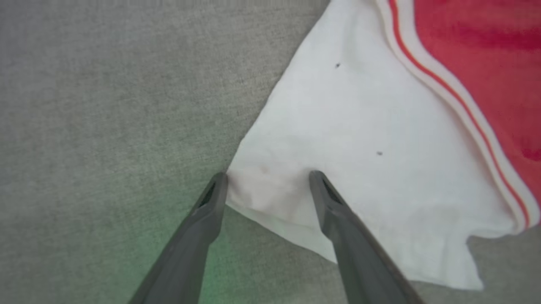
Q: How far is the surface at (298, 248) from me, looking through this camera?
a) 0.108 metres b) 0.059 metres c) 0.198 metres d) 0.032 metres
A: a
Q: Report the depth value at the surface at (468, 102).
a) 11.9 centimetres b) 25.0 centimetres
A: a
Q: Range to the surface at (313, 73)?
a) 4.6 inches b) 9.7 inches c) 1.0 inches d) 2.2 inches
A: a
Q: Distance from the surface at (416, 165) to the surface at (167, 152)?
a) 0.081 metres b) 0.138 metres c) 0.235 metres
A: b
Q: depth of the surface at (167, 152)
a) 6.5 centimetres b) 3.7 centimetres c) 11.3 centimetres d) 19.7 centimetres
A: c
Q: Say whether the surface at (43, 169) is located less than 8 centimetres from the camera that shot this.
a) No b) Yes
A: a
